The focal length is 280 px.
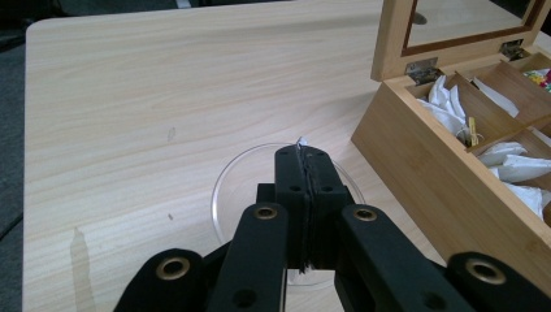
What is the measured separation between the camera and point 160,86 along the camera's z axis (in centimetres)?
29.4

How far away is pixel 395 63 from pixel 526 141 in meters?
0.12

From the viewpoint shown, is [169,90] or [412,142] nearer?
[412,142]

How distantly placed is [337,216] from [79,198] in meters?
0.21

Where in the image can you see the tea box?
(456,182)

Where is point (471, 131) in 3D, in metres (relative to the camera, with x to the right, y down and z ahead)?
(0.155, -0.019, 0.222)

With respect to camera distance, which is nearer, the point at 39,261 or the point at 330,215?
the point at 330,215

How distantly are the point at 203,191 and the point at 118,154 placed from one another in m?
0.08

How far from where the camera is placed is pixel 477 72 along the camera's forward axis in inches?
10.58

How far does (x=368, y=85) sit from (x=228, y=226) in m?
0.25

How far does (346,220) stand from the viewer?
0.237 ft

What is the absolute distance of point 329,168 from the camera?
0.10 meters

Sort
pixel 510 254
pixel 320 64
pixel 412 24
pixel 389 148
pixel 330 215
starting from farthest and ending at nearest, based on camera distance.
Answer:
pixel 320 64
pixel 389 148
pixel 412 24
pixel 510 254
pixel 330 215

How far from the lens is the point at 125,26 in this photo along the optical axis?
34.9cm

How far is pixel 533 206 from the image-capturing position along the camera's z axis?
189 mm

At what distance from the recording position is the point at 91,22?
344 mm

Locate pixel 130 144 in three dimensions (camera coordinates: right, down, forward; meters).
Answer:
(-0.127, -0.010, 0.245)

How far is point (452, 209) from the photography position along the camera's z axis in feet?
0.67
